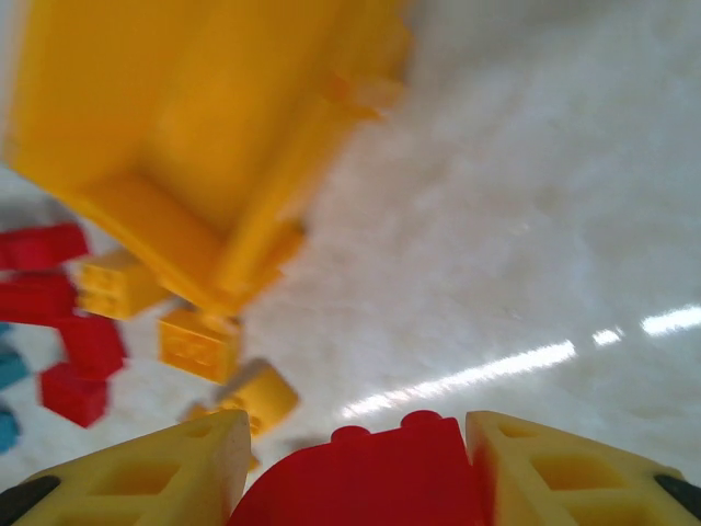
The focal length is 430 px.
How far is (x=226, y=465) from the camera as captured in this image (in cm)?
7.7

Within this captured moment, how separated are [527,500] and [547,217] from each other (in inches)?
6.23

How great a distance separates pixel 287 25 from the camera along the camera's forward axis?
0.200 m

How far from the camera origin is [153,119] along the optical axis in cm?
23.5

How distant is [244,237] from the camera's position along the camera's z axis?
15.3 centimetres

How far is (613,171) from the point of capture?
0.586 feet

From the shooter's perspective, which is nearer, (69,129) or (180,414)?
(69,129)

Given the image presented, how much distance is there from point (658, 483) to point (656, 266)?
0.156 metres

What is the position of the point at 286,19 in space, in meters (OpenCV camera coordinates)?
(-0.030, -0.116, 0.199)

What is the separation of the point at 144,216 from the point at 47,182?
0.045m

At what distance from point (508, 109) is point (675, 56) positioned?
60 millimetres

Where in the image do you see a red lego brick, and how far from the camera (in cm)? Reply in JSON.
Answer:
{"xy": [363, 478], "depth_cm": 8.1}

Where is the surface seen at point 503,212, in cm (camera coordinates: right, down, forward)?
(7.0, -2.6, 19.8)

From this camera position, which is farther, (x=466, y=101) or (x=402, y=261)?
(x=402, y=261)

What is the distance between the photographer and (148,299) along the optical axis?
261mm

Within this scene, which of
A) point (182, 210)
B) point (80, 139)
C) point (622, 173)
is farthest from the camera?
point (182, 210)

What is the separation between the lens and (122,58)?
0.192 metres

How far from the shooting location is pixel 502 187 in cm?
19.5
